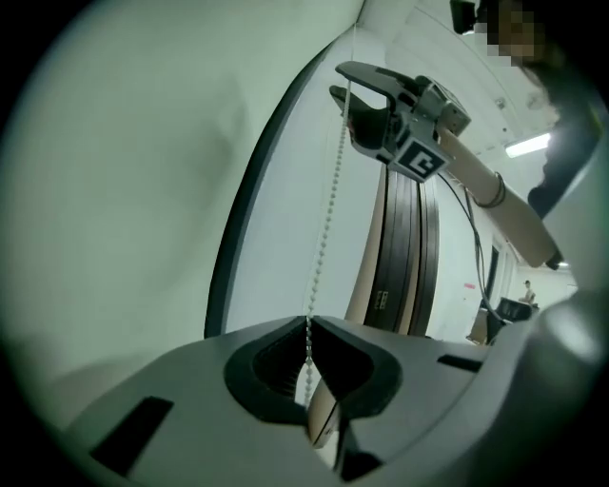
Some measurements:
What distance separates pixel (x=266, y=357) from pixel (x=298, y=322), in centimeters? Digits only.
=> 3.2
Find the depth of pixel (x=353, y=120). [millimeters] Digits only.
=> 165
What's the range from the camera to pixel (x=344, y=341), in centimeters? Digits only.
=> 6.5
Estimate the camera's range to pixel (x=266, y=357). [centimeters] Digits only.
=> 6.1
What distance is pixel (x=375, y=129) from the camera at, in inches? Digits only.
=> 6.2
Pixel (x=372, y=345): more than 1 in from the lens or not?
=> Yes
